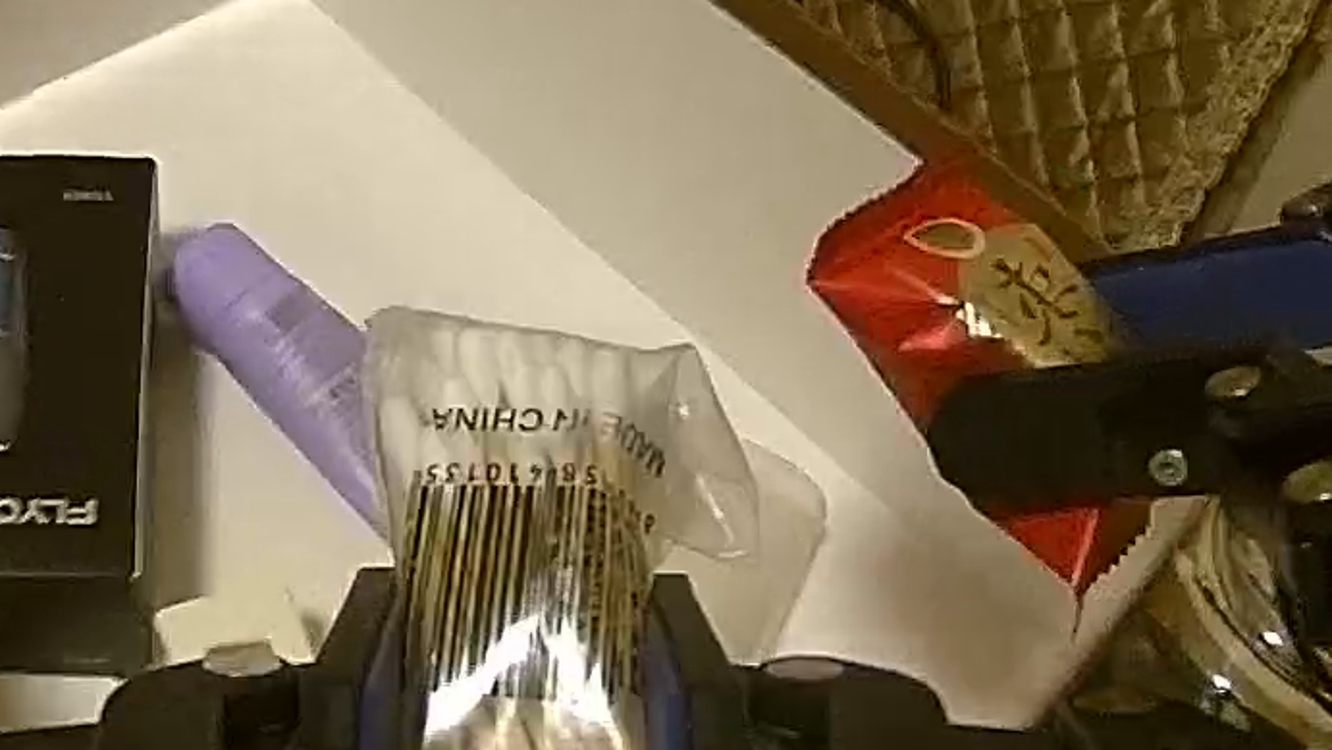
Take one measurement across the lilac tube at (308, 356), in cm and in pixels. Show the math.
Physical span: about 3.2 cm
Opposite edges: (256, 405), (348, 320)
Apparent span = sqrt((348 - 256)^2 + (405 - 320)^2) = 125 px
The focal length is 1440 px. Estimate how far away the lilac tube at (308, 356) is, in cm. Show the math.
Depth = focal length * physical span / apparent span = 1440 * 3.2 / 125 = 36.9 cm
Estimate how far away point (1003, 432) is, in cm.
19.0
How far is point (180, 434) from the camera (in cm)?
36.7
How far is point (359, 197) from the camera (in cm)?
43.3
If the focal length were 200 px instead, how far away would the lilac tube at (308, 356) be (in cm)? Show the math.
Depth = focal length * physical span / apparent span = 200 * 3.2 / 125 = 5.1 cm
